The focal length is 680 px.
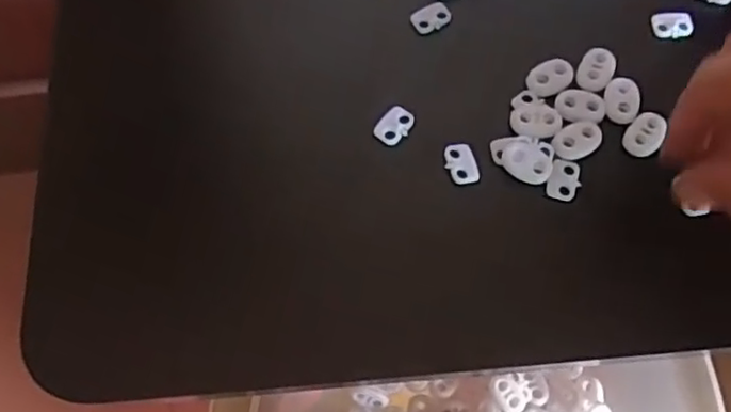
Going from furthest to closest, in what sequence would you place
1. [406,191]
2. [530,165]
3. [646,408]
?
[406,191]
[646,408]
[530,165]

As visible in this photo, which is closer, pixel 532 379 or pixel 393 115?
pixel 393 115

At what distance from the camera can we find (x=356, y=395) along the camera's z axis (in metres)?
0.37

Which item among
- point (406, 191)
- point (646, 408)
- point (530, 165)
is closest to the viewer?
point (530, 165)

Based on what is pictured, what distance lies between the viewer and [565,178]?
0.970 ft

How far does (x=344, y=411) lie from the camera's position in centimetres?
36.8

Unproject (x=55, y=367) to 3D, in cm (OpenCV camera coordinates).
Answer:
(-30.8, 16.1, 67.8)

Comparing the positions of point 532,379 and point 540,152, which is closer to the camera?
point 540,152

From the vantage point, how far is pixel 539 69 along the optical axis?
0.31 m

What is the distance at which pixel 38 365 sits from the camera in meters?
0.68

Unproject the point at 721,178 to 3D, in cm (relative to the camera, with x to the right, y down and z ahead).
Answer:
(13.0, -1.0, 24.8)

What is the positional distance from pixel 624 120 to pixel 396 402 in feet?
0.63

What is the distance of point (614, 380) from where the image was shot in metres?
0.37

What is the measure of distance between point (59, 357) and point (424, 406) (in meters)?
0.45

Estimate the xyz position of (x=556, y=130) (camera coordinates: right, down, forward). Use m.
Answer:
(0.085, -0.033, 0.302)

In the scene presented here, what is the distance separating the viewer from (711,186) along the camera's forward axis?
0.25 metres

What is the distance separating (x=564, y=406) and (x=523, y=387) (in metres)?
0.02

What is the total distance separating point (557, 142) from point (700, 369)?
13.2 centimetres

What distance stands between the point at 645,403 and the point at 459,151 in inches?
6.80

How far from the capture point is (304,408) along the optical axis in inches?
14.19

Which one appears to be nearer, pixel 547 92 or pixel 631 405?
pixel 547 92

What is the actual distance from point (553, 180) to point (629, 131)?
4.2cm

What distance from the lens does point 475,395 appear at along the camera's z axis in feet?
1.24
